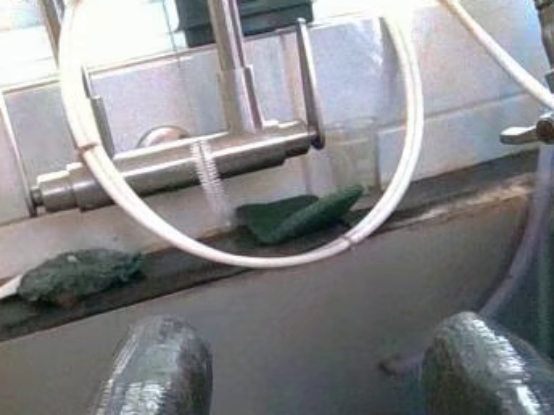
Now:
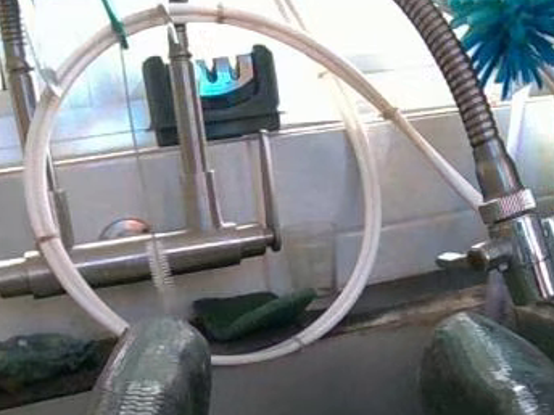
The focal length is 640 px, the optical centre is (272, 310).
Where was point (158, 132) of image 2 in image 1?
[187, 32]
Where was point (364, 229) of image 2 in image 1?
[406, 122]
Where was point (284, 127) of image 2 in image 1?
[318, 18]
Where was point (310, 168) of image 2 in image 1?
[347, 60]
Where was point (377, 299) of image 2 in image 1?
[423, 194]
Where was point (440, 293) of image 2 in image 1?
[487, 184]
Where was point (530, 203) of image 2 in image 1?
out of view
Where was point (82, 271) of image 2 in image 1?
[128, 179]
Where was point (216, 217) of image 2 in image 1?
[257, 116]
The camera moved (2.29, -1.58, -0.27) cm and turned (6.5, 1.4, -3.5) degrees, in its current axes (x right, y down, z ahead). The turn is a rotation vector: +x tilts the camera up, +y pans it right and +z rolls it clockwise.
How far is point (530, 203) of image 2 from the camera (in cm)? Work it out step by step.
Match in image 1: out of view, so can't triangulate
Estimated depth ≈ 27.9 cm
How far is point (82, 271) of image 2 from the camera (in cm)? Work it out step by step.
Match in image 1: (128, 179)
Lens distortion: small
With the camera's turn undone = (128, 179) rotated by (-6.5, -1.4, 3.5) degrees = (120, 244)
Disparity in x = 120 − 82 = 38 px
Pixels from centre = 120 − 272 = -152 px
Depth = (focal length × move right − pixels from centre × move ahead) / disparity = (640 × 2.29 − (-152) × (-0.27)) / 38 = (1465.6 − 41.04) / 38 = 1424.56 / 38 = 37.5 cm
